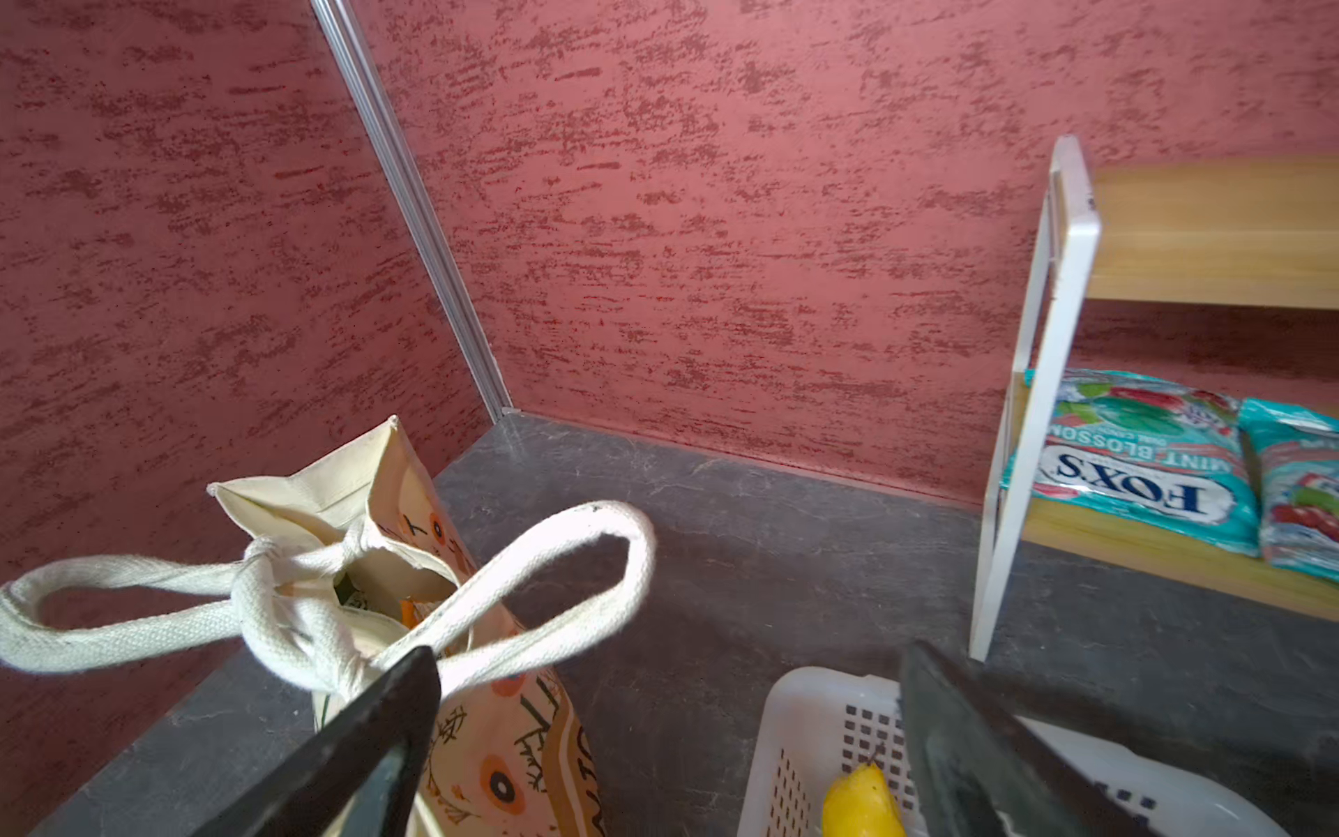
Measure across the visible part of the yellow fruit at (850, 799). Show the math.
Actual span ~ 4.8 cm
Edge pixels: (824, 799), (895, 799)
Apparent span = 895 - 824 = 71 px
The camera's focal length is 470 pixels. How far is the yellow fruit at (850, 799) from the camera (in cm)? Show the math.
Distance from the camera = focal length * actual span / apparent span = 470 * 4.8 / 71 = 31.8 cm
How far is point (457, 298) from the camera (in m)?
0.818
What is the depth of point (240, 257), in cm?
57.5
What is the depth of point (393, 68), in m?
0.635
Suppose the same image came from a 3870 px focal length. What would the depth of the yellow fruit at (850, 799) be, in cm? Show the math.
Distance from the camera = focal length * actual span / apparent span = 3870 * 4.8 / 71 = 261.6 cm
